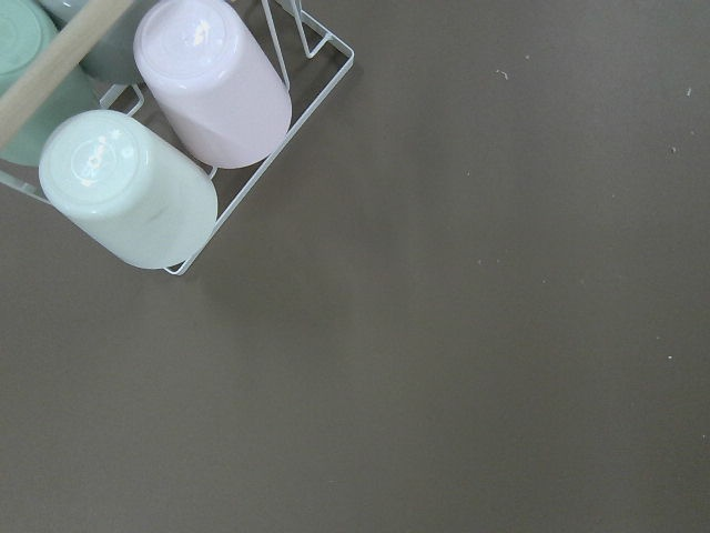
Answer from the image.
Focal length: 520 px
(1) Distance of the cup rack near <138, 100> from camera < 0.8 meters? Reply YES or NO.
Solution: YES
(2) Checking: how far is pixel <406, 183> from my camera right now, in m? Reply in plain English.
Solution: The depth of pixel <406, 183> is 0.424 meters.
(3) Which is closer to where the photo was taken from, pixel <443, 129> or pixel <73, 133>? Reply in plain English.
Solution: Looking at pixel <443, 129> and pixel <73, 133>, what sits nearer the lens is pixel <73, 133>.
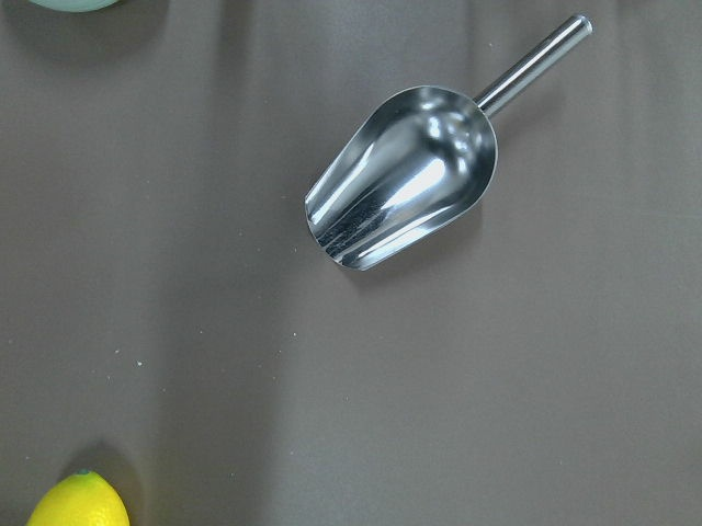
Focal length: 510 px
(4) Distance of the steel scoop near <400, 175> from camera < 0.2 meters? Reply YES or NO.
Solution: NO
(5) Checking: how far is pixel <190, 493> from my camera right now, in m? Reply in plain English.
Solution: The depth of pixel <190, 493> is 0.369 meters.
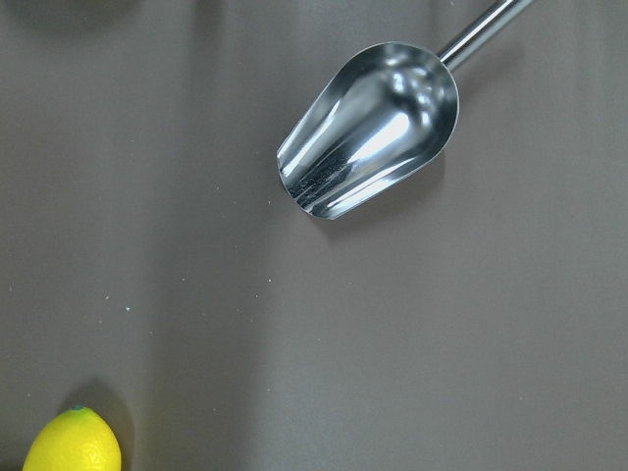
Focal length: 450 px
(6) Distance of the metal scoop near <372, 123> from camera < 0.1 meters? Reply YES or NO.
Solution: NO
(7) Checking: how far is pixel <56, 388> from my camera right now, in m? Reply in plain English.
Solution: The depth of pixel <56, 388> is 0.366 meters.
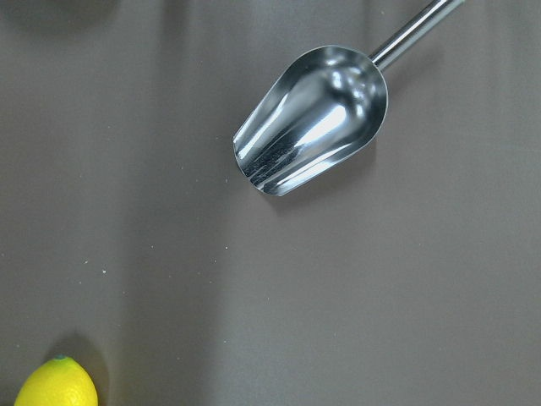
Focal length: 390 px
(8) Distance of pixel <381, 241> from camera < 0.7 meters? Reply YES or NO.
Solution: YES
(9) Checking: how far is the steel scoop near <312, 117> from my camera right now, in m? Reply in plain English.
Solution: The depth of the steel scoop near <312, 117> is 0.346 meters.
